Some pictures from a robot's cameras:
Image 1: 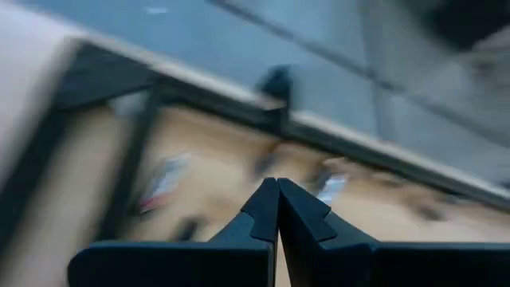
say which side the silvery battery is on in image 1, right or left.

Left.

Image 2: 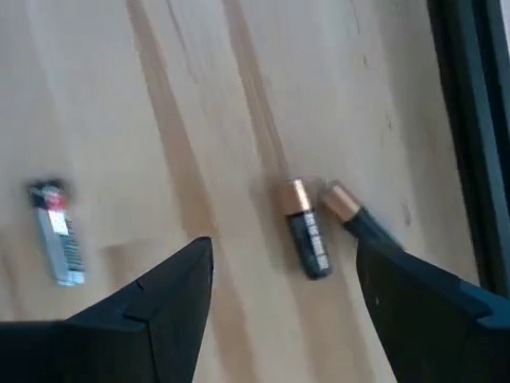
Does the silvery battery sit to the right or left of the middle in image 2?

Left.

